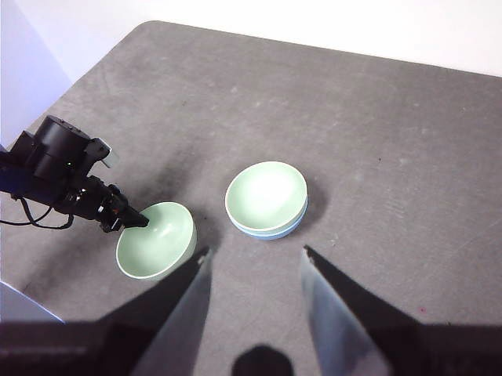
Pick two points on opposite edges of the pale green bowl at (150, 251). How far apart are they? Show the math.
Physical span ≈ 13.5 cm
Edge pixels: (126, 273), (188, 211)
Span in the image = sqrt((188 - 126)^2 + (273 - 211)^2) = 88 px
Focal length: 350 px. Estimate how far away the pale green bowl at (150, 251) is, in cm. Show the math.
Distance from the camera = focal length * physical span / span in the image = 350 * 13.5 / 88 = 53.7 cm
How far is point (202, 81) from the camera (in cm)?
85.5
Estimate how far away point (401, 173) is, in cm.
62.3
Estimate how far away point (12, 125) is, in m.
1.369
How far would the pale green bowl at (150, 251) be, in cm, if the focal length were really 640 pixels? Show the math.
Distance from the camera = focal length * physical span / span in the image = 640 * 13.5 / 88 = 98.2 cm
